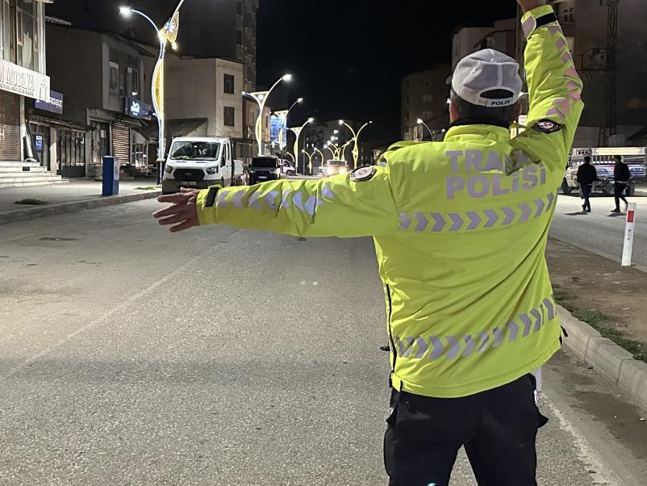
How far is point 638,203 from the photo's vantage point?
26.8 meters

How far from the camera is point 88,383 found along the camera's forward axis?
5.10 meters

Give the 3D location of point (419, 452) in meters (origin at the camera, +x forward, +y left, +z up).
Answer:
(2.07, -0.27, -0.60)

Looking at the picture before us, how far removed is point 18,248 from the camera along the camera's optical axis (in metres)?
12.5

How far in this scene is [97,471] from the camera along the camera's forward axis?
3.66 meters

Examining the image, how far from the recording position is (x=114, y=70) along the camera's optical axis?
159 feet

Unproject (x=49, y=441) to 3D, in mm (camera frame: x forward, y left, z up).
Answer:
(4038, 1519, -1097)

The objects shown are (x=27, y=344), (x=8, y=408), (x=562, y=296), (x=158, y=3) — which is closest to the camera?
(x=8, y=408)

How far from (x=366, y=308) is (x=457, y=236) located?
19.2ft

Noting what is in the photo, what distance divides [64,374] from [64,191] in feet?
79.3

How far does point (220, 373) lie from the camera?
5414mm

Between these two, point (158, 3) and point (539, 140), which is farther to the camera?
point (158, 3)

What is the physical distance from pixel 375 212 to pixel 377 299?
6401mm

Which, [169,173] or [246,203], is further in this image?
[169,173]

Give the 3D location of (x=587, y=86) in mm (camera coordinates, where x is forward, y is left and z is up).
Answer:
(53594, -19783, 11689)

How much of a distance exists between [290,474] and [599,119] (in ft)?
185

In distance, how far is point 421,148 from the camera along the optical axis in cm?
207

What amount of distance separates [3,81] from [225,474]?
31084mm

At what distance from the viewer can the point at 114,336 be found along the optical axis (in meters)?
6.47

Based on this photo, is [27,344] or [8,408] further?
[27,344]

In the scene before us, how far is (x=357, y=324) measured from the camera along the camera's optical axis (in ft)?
23.3

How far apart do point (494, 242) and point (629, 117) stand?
58.0 m

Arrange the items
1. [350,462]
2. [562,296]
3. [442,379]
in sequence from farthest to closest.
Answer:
[562,296] > [350,462] > [442,379]
